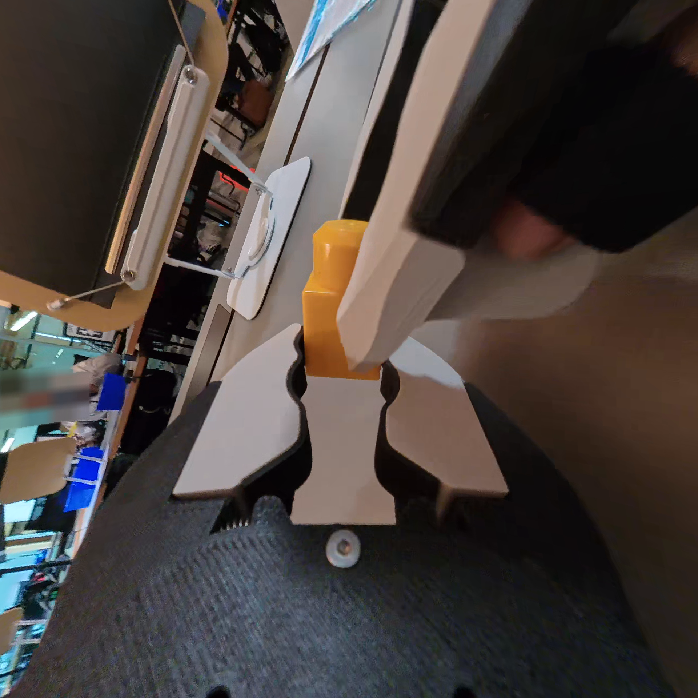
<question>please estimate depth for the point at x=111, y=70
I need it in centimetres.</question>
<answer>It's roughly 25.5 cm from the lens.</answer>
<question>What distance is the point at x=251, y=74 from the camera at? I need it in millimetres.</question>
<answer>About 3616 mm from the camera.</answer>
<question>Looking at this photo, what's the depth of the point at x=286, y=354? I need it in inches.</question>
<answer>It's roughly 4.1 in from the lens.</answer>
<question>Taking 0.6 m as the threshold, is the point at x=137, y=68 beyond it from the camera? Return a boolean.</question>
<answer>False</answer>
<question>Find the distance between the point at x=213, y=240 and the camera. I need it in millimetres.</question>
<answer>About 4030 mm.</answer>
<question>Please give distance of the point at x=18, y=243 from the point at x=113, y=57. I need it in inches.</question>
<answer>I get 7.3 in.</answer>
